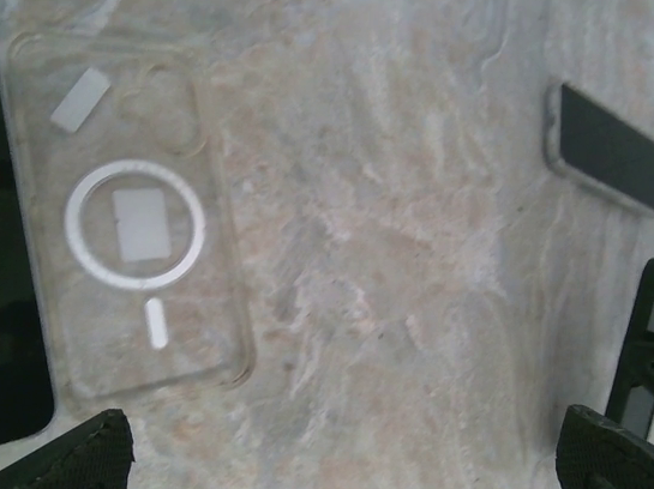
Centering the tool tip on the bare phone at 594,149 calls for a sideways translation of 19.7 centimeters right.
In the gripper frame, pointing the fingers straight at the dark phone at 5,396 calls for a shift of 11.8 centimeters left and 4.0 centimeters down.
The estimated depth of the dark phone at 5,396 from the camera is 16.2 centimeters.
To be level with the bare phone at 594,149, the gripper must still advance 29.8 centimeters.
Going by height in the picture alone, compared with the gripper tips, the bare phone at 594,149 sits higher.
